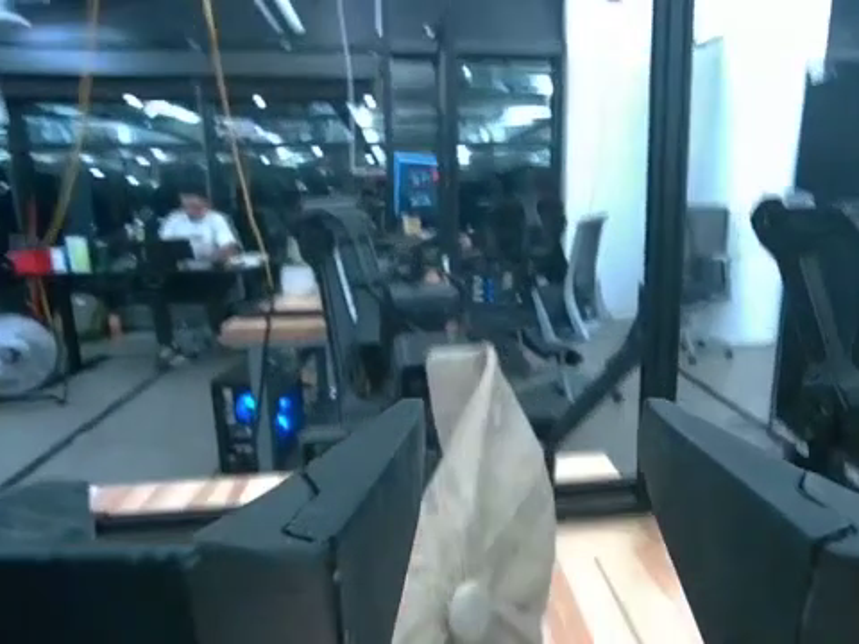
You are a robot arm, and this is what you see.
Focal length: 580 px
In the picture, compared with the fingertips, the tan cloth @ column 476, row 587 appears lower.
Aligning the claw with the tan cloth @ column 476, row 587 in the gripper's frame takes 13 millimeters left and 116 millimeters down.
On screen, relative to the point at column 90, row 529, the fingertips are higher.
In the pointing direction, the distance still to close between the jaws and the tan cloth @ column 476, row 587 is 79 millimeters.
